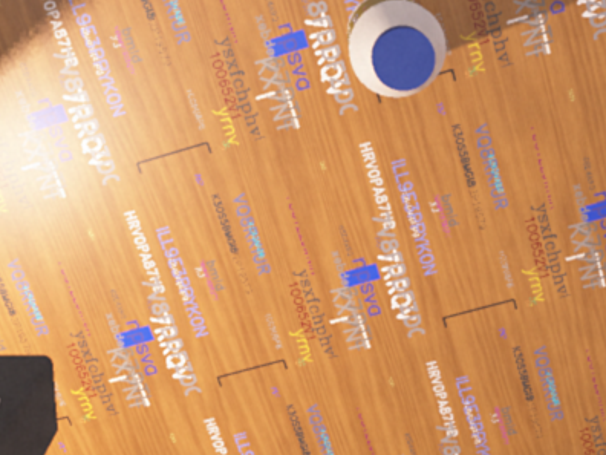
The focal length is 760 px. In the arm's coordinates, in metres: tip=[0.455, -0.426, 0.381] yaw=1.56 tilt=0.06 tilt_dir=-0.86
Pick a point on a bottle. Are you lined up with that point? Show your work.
Bottle: pixel (395, 45)
Going straight down, the gripper lands at: (341, 63)
Offset right in the picture ~ 0.024 m
Offset up in the picture ~ 0.027 m
Picture right, in the arm's axes = (cos(yaw), sin(yaw)) = (cos(1.56), sin(1.56)) = (0.011, 1.000)
Picture up, in the arm's axes = (-sin(yaw), cos(yaw)) = (-1.000, 0.011)
Move = offset right * picture right + offset up * picture up = 0.024 * (0.011, 1.000) + 0.027 * (-1.000, 0.011) = (-0.027, 0.024) m
Goal = tip + move = (0.455, -0.426) + (-0.027, 0.024) = (0.428, -0.402) m
Length of the move = sqrt((-0.027)**2 + 0.024**2) = 0.036 m
Lined up (within 0.02 m)? 0.036 >= 0.02, so no
